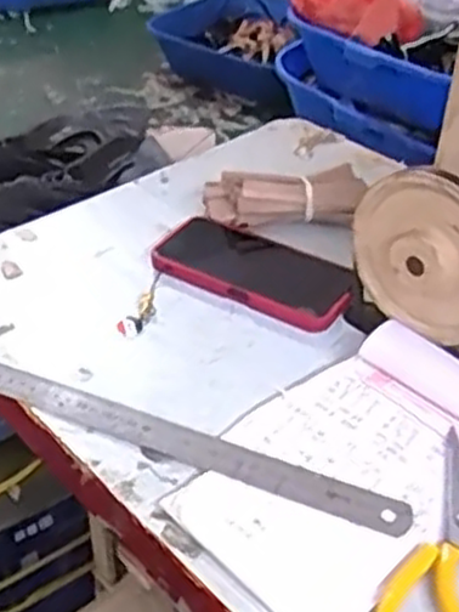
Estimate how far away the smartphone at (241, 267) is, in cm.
72.5
